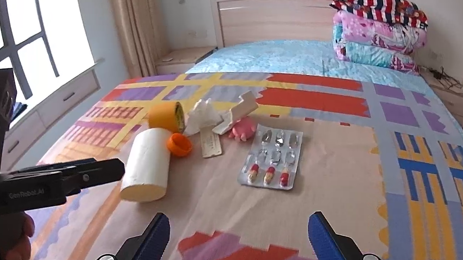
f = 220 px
> Any idea how wide the orange cap seen at (x=179, y=145) is (centimetres)?
3.1 centimeters
> Depth-wise, the object seen at (x=238, y=111) or the nightstand seen at (x=186, y=59): which comes first?
The object seen at (x=238, y=111)
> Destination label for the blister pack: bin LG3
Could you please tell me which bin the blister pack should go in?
Bin LG3
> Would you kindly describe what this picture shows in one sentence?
A robot gripper reaches over a colorfully patterned surface holding a white cylinder, a blister pack of capsules and other small items, with a bed in the background.
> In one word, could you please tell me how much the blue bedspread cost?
Unknown
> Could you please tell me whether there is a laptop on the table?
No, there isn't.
